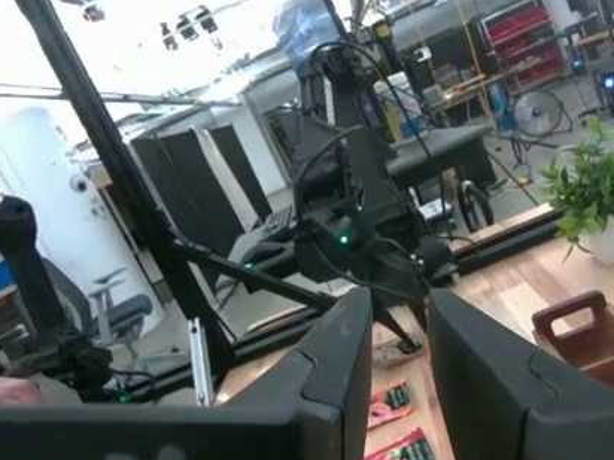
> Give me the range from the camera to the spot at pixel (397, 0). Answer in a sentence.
Measured from the camera, the spot at pixel (397, 0) is 425.1 cm away.
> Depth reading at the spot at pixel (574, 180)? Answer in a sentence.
The range from the camera to the spot at pixel (574, 180) is 59.8 cm.
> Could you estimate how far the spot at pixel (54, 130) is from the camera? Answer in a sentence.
Looking through the camera, the spot at pixel (54, 130) is about 398.8 cm away.
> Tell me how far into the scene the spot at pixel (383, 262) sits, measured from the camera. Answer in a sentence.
The spot at pixel (383, 262) is at a depth of 57.0 cm.
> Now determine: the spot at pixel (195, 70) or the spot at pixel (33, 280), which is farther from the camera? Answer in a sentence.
When the spot at pixel (195, 70) and the spot at pixel (33, 280) are compared by camera distance, the farther is the spot at pixel (195, 70).
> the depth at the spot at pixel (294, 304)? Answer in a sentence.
The range from the camera to the spot at pixel (294, 304) is 95.1 cm.
